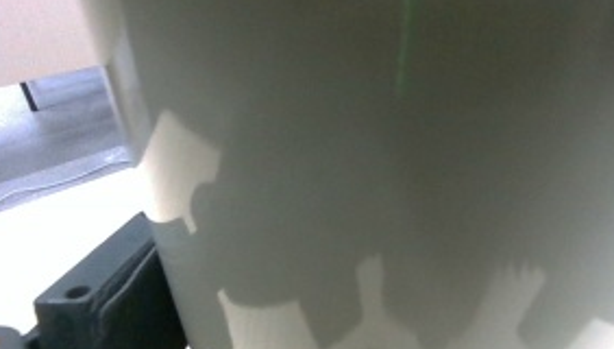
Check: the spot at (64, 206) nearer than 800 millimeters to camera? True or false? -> True.
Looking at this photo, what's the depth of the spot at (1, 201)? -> Maybe 151.5 centimeters.
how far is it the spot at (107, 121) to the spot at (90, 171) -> Around 34.8 centimeters, point to point.
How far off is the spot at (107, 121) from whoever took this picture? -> Roughly 191.6 centimeters from the viewpoint.
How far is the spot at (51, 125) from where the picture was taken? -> Somewhere near 190.6 centimeters.
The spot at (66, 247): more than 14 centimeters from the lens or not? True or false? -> True.
